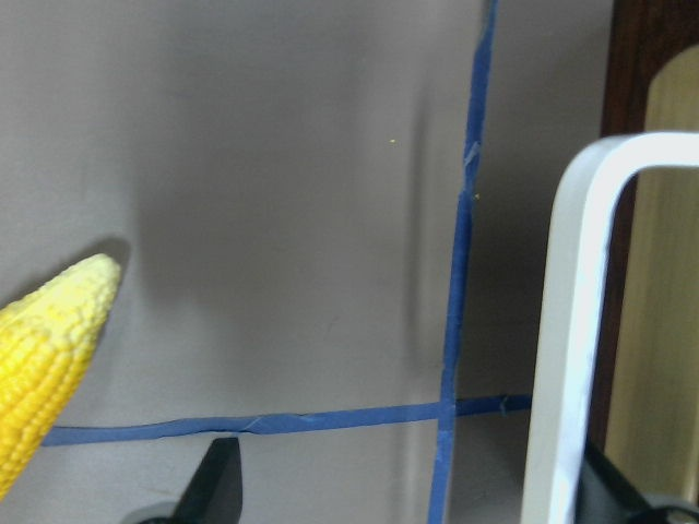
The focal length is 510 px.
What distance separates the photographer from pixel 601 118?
0.944 feet

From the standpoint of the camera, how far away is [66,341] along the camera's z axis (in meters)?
0.193

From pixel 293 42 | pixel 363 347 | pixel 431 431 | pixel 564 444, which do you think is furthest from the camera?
pixel 431 431

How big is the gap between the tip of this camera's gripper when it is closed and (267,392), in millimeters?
113

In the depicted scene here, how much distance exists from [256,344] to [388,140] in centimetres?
12.2

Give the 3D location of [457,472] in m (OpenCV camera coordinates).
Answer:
(0.062, 0.124, 0.301)

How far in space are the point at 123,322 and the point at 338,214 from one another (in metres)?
0.112

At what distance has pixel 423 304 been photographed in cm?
27.5

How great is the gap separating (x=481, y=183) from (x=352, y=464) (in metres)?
0.169

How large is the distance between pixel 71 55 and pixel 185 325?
0.412 ft

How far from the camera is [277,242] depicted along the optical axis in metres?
0.247

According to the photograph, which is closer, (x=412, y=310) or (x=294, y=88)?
(x=294, y=88)

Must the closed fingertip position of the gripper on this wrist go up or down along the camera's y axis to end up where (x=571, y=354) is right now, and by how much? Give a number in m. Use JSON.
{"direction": "up", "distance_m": 0.033}

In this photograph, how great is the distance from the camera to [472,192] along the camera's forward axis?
272 millimetres

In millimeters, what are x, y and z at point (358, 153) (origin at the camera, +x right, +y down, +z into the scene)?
(3, -55, 251)

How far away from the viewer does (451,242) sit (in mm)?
274

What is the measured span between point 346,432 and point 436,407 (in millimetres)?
54

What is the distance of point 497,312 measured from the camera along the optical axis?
290 mm

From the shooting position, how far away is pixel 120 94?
0.709ft

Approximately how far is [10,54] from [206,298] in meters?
0.128

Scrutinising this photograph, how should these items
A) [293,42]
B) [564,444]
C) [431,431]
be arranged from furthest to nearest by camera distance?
1. [431,431]
2. [293,42]
3. [564,444]

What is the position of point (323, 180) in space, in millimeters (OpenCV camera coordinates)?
(-14, -41, 248)

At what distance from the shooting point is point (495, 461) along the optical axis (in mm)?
308

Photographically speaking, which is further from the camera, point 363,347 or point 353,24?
point 363,347

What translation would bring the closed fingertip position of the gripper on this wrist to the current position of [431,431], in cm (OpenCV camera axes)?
(3.3, 3.9, 13.1)

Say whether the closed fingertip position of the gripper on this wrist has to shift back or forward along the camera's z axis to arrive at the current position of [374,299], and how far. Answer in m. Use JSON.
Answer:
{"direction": "forward", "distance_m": 0.107}
